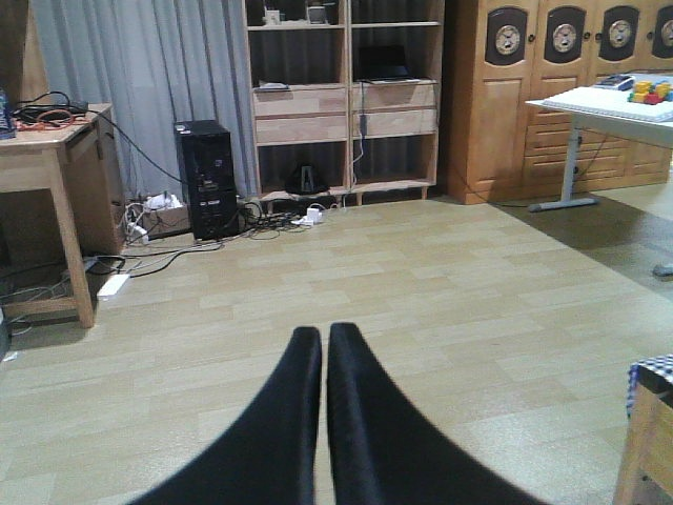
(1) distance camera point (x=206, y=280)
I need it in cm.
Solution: Around 236.4 centimetres
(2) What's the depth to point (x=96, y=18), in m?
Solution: Around 3.036 metres
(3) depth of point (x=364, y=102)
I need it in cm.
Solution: Around 309.3 centimetres
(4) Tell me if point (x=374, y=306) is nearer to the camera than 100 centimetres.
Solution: No
